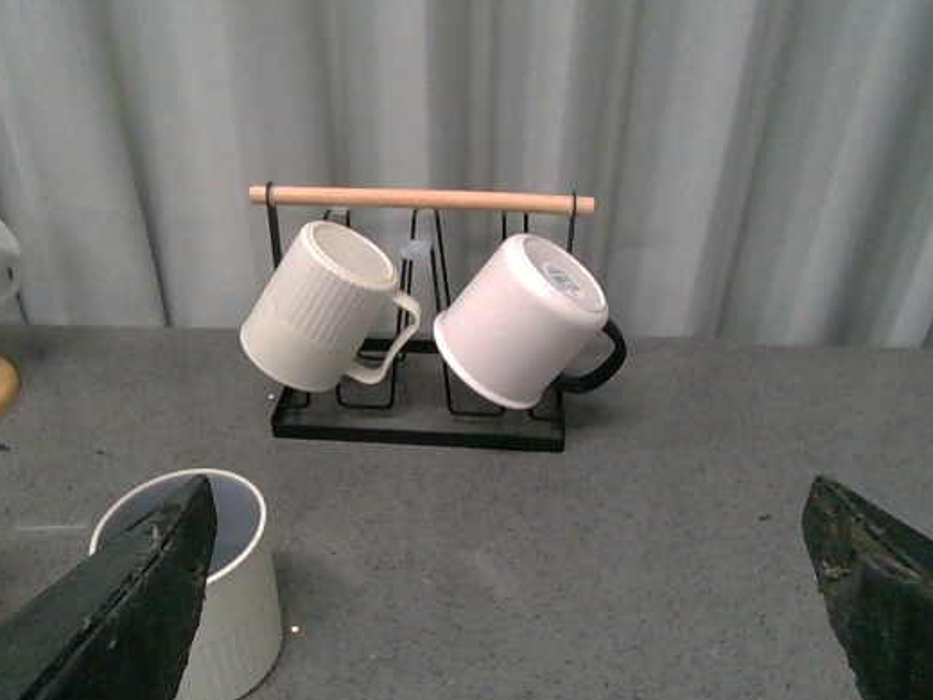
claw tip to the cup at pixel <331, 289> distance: 14.7 in
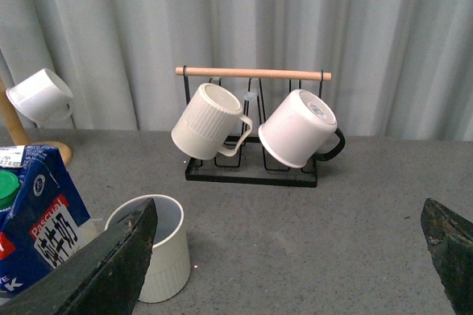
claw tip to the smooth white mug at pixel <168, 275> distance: 11.5 in
